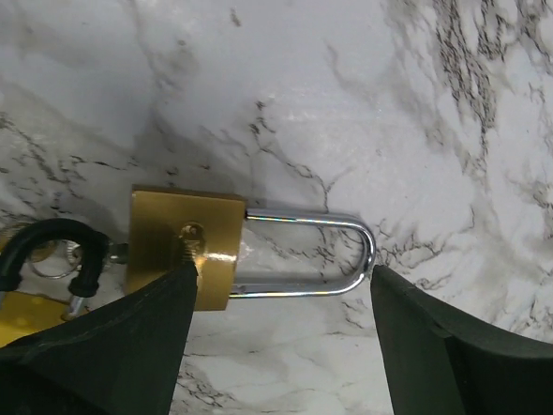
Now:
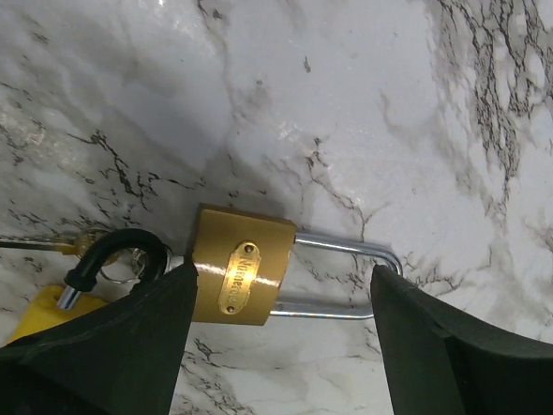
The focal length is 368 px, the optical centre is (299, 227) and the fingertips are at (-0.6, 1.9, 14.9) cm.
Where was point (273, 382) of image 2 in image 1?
[249, 366]
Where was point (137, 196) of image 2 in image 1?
[62, 183]
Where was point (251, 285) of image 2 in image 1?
[202, 269]
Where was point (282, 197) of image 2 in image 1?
[228, 171]
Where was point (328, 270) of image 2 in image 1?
[292, 246]
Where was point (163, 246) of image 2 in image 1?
[99, 235]
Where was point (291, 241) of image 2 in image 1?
[242, 219]
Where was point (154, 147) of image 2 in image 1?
[71, 127]
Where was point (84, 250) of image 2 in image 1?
[4, 246]
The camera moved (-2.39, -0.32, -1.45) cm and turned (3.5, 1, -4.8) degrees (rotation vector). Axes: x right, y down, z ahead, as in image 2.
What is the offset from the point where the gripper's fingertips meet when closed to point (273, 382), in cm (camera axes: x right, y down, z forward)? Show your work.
Match in image 1: (249, 366)
Lens distortion: small
Without the rotation = (249, 366) rotated by (-3.5, -1, 4.8) degrees = (228, 388)
Parallax in x = 228 - 273 = -45 px
Pixels from centre = 228 - 299 = -71 px
Depth = (focal length * move right - pixels from centre * move ahead) / parallax = (368 * (-2.39) - (-71) * (-1.45)) / (-45) = (-879.52 - 102.95) / (-45) = -982.47 / (-45) = 21.8 cm
Right of the camera = (x - centre x) * depth / focal length = (273 - 299) * 21.8 / 368 = -1.5 cm
Down from the camera = (y - centre y) * depth / focal length = (382 - 227) * 21.8 / 368 = 9.2 cm
From the fingertips = (right, down, depth) - fingertips = (-1.5, 9.2, 21.8) - (-0.6, 1.9, 14.9) = (-0.9, 7.3, 6.9) cm
Between the fingers? no
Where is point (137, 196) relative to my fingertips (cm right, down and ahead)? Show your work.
Match in image 1: (62, 183)
Lens distortion: small
Without the rotation = (62, 183) rotated by (-3.5, -1, 4.8) degrees = (58, 185)
Parallax in x = 58 - 137 = -79 px
Pixels from centre = 58 - 299 = -241 px
Depth = (focal length * move right - pixels from centre * move ahead) / parallax = (368 * (-2.39) - (-241) * (-1.45)) / (-79) = (-879.52 - 349.45) / (-79) = -1228.97 / (-79) = 15.6 cm
Right of the camera = (x - centre x) * depth / focal length = (137 - 299) * 15.6 / 368 = -6.9 cm
Down from the camera = (y - centre y) * depth / focal length = (196 - 227) * 15.6 / 368 = -1.3 cm
From the fingertips = (right, down, depth) - fingertips = (-6.9, -1.3, 15.6) - (-0.6, 1.9, 14.9) = (-6.3, -3.2, 0.7) cm
Between the fingers? no
